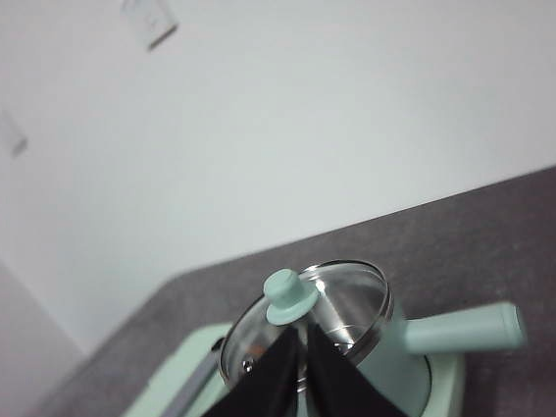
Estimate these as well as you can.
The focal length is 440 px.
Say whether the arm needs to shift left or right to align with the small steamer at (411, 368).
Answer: right
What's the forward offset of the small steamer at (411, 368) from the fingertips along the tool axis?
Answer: 17.1 centimeters
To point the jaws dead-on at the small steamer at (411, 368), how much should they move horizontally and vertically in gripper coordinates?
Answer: right by 8.4 centimeters / down by 14.4 centimeters
